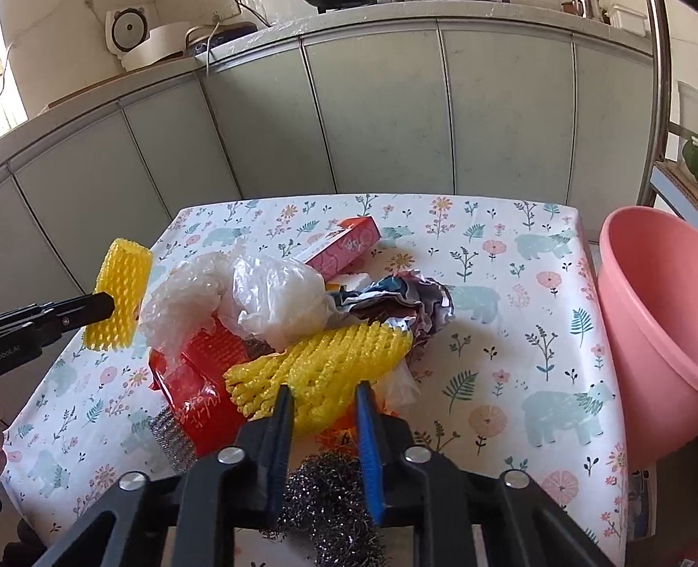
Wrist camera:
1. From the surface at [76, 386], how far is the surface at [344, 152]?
96 cm.
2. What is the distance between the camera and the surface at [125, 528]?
4 cm.
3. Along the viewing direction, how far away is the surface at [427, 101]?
83 cm.
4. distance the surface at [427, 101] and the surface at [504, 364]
87 cm.
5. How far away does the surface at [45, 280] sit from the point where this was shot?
47 cm.
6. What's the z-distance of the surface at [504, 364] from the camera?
19 cm.
